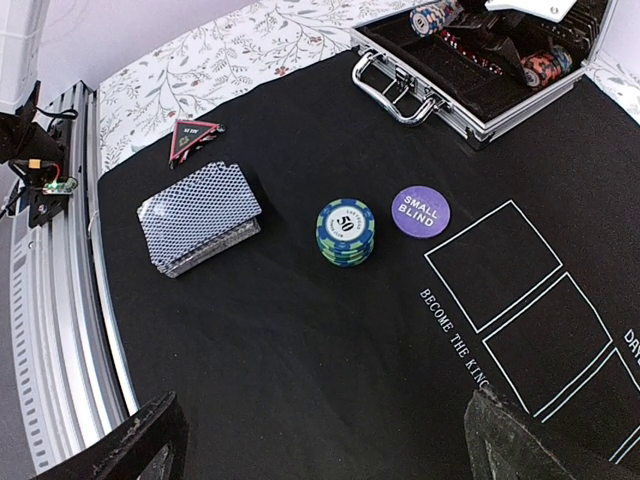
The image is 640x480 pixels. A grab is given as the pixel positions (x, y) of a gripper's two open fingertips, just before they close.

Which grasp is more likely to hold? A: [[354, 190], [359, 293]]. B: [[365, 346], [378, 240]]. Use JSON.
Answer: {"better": "A", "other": "finger_hits_object"}

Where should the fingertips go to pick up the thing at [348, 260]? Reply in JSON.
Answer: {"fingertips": [[305, 245], [388, 232]]}

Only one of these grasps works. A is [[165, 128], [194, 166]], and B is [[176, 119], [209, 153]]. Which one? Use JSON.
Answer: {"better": "B", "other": "slips"}

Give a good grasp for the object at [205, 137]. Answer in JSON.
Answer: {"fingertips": [[163, 151], [235, 121]]}

